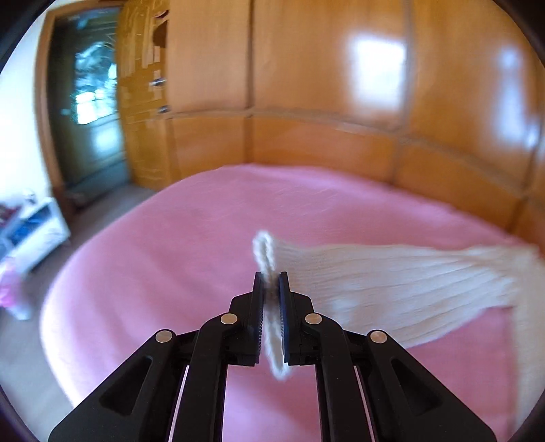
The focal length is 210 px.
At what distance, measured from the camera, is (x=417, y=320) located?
15.9 cm

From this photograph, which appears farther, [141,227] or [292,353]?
[141,227]

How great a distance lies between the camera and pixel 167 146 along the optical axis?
27.25 inches

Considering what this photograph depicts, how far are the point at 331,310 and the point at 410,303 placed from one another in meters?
0.09

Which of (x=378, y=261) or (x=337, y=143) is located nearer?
(x=378, y=261)

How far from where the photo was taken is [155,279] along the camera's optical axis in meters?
0.21

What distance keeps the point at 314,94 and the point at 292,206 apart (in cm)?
25.9

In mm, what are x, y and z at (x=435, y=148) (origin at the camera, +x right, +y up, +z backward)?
(333, 155, -309)

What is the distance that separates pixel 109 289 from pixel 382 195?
47.9cm

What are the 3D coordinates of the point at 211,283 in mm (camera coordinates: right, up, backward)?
(-65, -64, -216)

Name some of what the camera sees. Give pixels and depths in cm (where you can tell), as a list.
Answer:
- dark door (88,111)
- white low cabinet (33,227)
- bedspread (170,254): 24.9 cm

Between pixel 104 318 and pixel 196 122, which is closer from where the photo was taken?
pixel 104 318

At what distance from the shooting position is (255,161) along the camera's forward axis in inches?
21.49

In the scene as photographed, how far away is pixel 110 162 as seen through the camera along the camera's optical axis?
198.2 cm

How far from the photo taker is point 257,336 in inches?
2.82

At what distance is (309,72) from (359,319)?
0.45m

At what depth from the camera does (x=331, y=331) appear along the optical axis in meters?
0.07

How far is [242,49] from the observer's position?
14.97 inches
